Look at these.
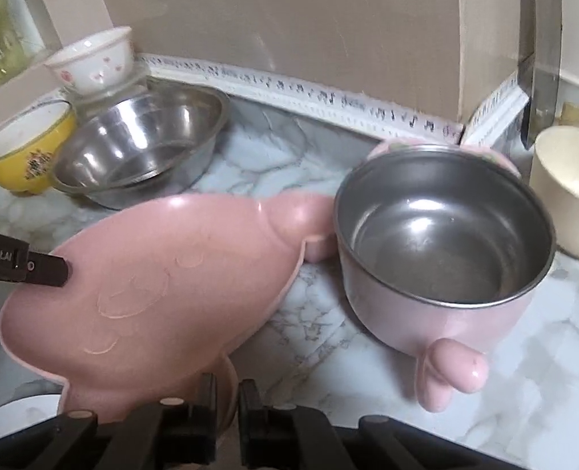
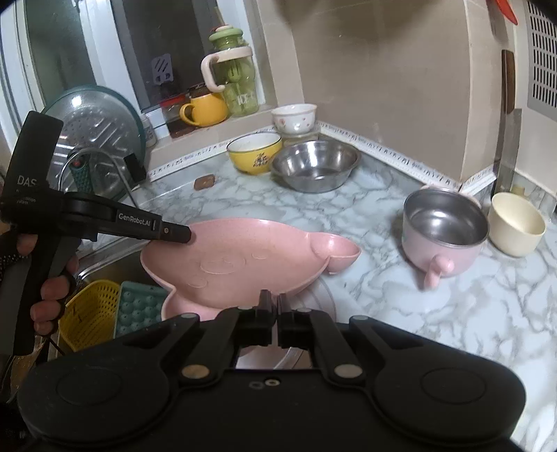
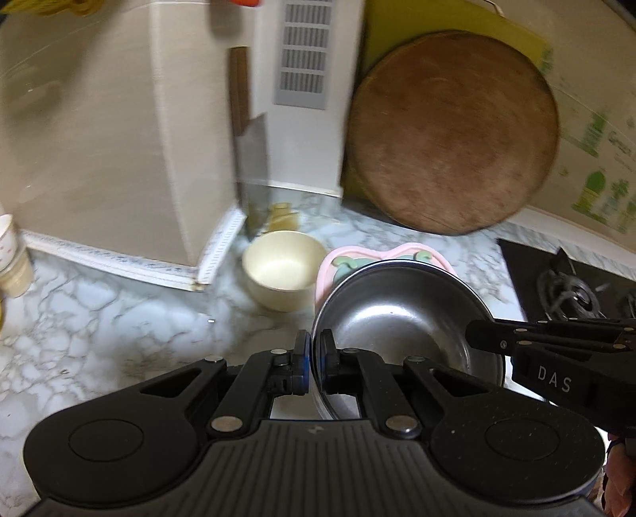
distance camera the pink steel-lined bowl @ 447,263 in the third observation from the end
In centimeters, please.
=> About 25.2 cm.
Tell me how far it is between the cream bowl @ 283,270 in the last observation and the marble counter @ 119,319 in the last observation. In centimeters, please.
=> That's roughly 25.1 cm.
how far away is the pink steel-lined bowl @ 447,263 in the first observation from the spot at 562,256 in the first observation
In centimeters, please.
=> Just about 11.3 cm.
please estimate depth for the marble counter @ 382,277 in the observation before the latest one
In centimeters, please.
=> 31.5 cm from the camera.
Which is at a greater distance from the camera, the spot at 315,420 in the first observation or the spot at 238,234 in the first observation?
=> The spot at 238,234 in the first observation is the farther one.
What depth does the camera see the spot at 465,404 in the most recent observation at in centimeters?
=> Estimated at 6.2 cm.
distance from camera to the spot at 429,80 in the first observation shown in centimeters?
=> Its depth is about 26.9 cm.
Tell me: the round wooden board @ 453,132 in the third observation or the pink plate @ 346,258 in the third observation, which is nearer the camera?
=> That would be the pink plate.
